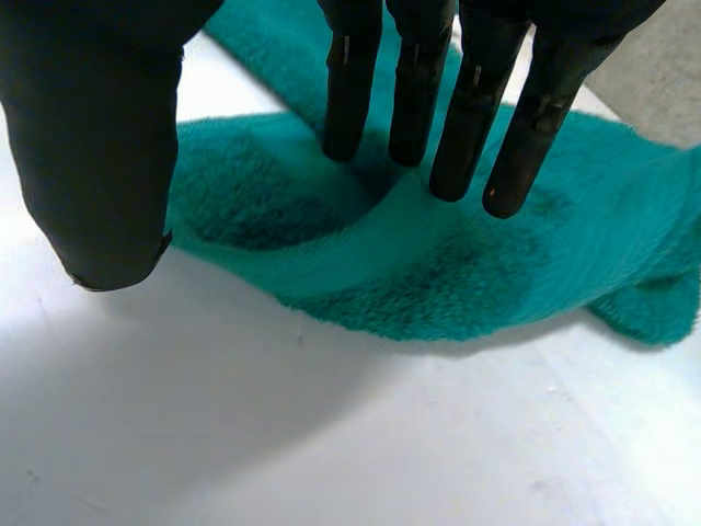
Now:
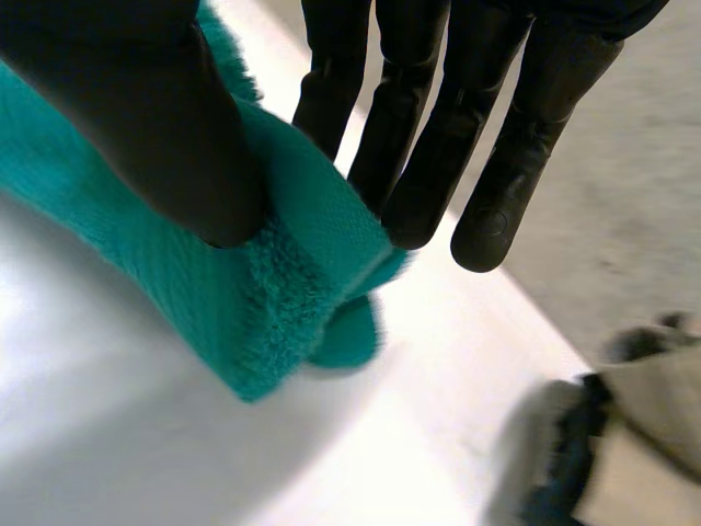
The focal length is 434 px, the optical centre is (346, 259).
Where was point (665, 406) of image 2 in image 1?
out of view
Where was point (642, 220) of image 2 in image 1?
out of view
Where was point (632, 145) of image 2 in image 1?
out of view
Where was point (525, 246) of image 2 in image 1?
out of view
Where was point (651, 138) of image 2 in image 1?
out of view
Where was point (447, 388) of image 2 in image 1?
out of view
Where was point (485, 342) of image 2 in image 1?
out of view
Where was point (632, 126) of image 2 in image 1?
out of view
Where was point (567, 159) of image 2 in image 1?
out of view
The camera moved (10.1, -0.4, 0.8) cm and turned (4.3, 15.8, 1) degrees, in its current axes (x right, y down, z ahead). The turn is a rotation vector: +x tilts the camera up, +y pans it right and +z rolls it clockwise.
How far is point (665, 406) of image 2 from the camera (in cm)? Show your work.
Match in image 1: out of view, so can't triangulate
Depth by eye ~ 19.6 cm
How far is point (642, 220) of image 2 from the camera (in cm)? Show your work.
Match in image 1: out of view, so can't triangulate
Depth by eye ~ 54.2 cm
